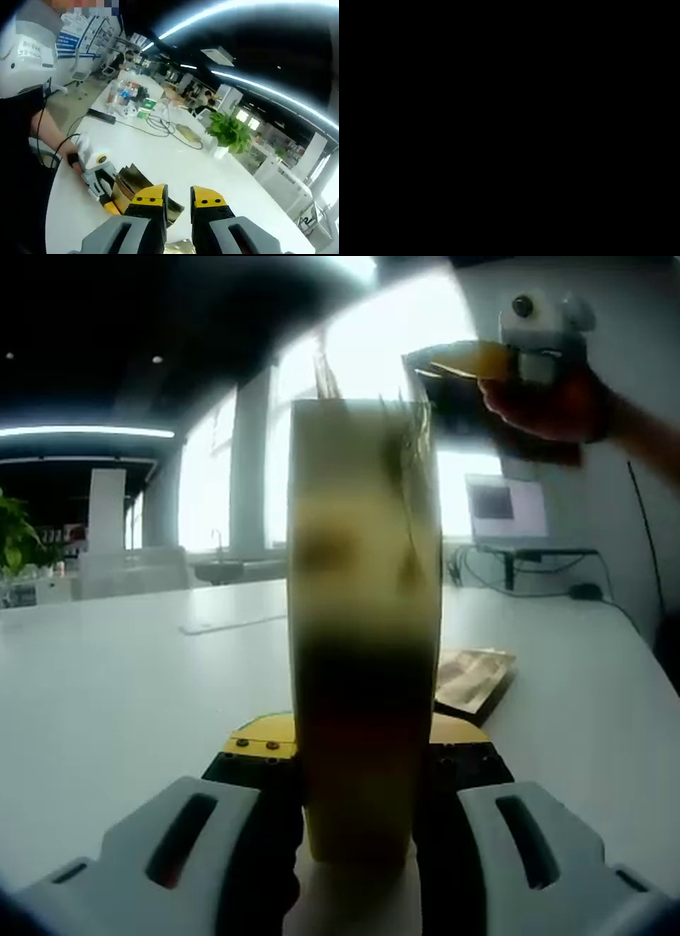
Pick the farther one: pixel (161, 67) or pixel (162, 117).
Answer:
Pixel (161, 67), by depth.
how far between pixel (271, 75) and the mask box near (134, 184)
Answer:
My estimate is 157.2 in.
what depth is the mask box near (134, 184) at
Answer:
Approximately 7.5 in.
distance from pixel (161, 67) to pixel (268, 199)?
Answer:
Just about 231.2 in.
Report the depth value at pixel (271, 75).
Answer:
The depth is 100.7 in.
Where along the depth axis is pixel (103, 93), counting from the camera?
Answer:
Somewhere near 35.8 in.
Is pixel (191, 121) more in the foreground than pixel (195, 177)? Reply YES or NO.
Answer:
NO
